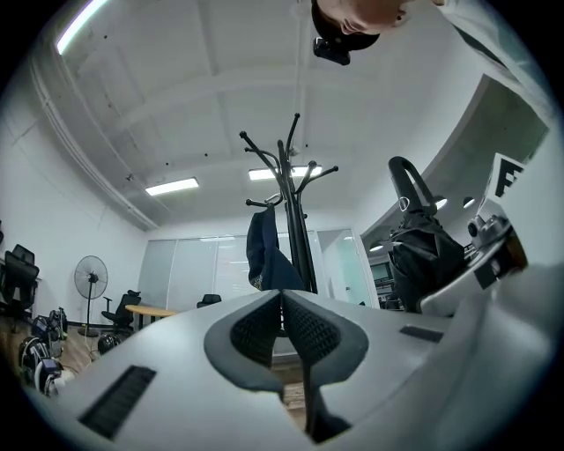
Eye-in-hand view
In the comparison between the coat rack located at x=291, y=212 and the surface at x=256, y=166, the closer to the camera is the coat rack located at x=291, y=212.
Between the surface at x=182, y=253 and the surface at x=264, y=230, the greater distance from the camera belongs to the surface at x=182, y=253.
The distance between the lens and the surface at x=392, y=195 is 2.3 m.
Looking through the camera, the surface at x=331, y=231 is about 3.2 m away.
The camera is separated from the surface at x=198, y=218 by 3.1 m.
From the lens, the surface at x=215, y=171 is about 2.8 m away.
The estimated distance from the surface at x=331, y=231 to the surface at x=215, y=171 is 3.1 m.
